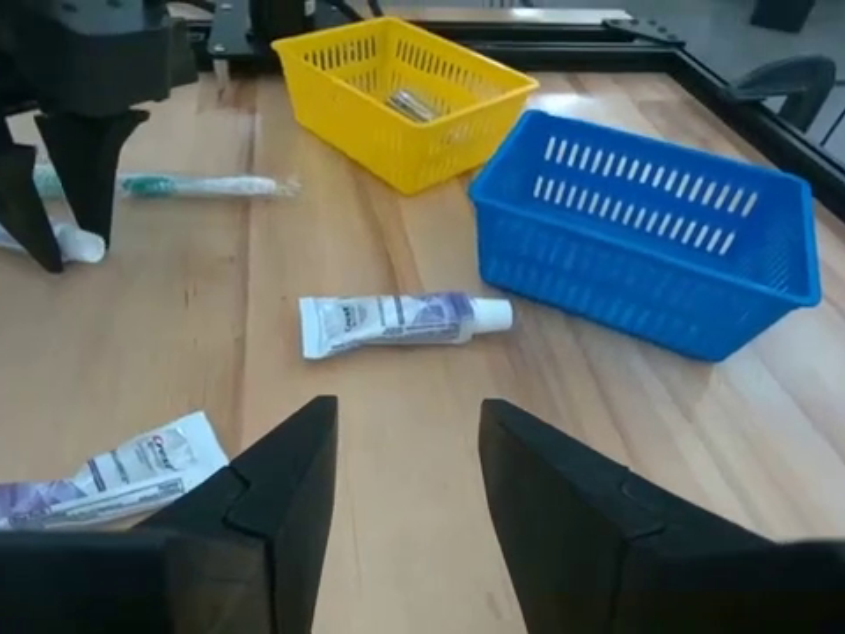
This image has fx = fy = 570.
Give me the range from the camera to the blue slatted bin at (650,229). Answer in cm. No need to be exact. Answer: Roughly 34cm.
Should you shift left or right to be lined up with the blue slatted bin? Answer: Right.
